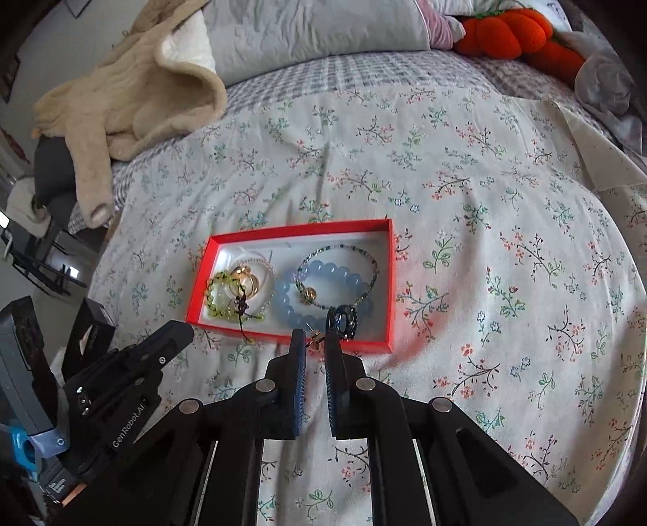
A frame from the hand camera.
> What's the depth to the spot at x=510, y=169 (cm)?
About 23.5 cm.
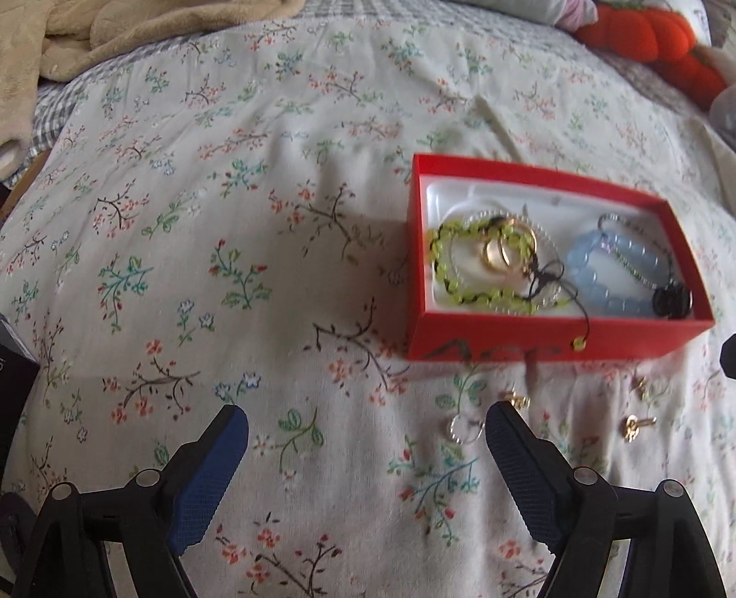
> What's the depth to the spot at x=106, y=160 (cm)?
About 24.6 cm.
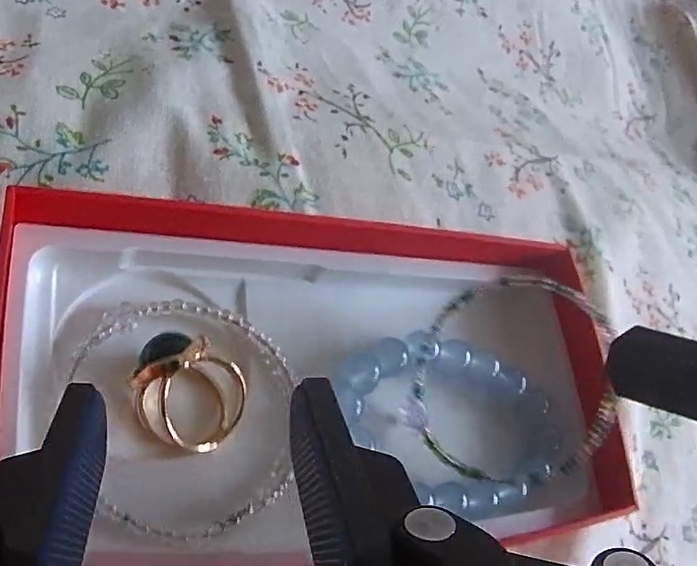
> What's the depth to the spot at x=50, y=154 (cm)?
About 20.7 cm.
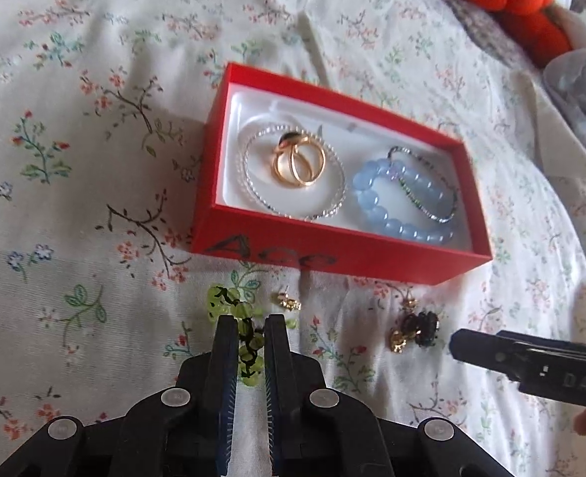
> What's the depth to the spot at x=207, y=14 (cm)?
About 29.1 cm.
